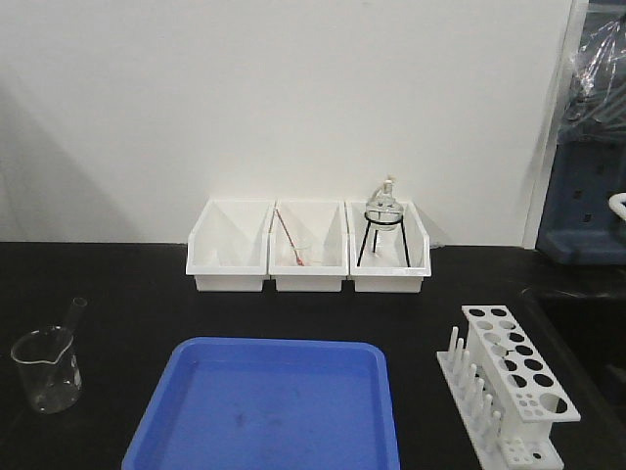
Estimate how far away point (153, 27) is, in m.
0.97
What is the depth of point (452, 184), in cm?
108.0
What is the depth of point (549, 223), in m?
1.09
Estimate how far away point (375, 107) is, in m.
1.02
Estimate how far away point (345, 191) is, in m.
1.10
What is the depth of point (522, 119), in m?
1.03
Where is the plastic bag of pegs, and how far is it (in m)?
(596, 113), 0.920 m
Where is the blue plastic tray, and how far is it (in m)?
(215, 390), 0.726 m
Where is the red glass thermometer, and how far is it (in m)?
(297, 258), 1.046 m
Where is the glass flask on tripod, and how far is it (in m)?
(384, 211), 1.005 m
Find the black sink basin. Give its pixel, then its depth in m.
(581, 337), 0.415 m
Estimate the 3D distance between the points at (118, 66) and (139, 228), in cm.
36.6
